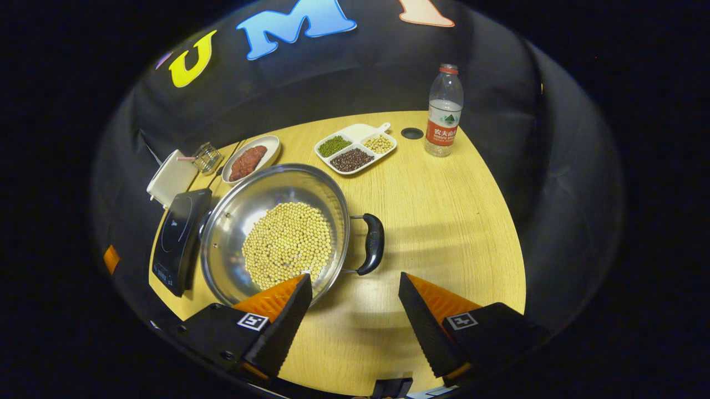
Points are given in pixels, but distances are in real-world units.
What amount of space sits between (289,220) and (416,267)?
0.231 meters

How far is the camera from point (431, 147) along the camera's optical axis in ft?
1.083

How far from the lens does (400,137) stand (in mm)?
402

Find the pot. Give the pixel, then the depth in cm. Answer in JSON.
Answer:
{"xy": [244, 205], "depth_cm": 30.3}

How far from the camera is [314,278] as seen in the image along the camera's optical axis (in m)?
0.232

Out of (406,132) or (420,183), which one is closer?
(420,183)

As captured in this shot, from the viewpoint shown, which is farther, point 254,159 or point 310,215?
point 254,159

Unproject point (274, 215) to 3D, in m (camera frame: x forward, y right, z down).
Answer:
(0.314, -0.156, 0.025)

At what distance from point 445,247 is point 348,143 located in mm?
326

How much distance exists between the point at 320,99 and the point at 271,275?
559 mm

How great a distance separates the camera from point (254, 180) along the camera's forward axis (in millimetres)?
297

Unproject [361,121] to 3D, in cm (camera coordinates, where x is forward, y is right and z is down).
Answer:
(48.4, 1.7, -28.2)

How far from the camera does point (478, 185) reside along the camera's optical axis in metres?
0.279

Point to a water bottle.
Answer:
(444, 113)

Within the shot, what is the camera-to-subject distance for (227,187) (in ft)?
1.371

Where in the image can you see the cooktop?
[177, 239]

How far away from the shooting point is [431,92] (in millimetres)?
239

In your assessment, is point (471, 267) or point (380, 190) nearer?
point (471, 267)

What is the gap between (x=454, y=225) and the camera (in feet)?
0.807

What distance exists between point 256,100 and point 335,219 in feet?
1.852
